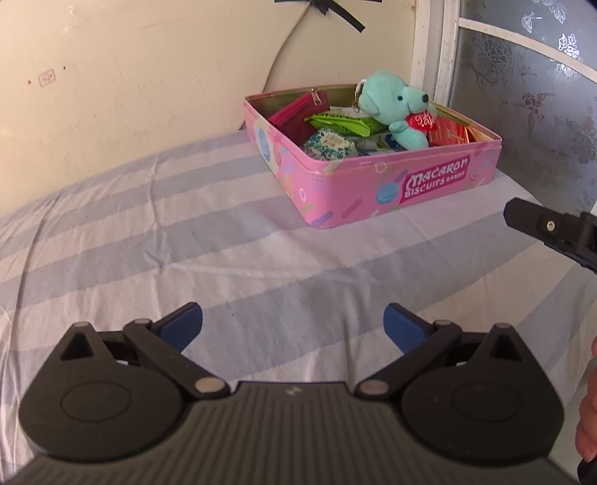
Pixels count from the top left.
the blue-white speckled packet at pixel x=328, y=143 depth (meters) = 0.29
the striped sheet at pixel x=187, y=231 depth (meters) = 0.27
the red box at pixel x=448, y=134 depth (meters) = 0.33
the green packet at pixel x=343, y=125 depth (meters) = 0.30
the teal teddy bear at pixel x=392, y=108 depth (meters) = 0.28
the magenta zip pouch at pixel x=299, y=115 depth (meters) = 0.32
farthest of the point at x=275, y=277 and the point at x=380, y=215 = point at x=380, y=215
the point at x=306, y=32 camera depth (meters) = 0.40
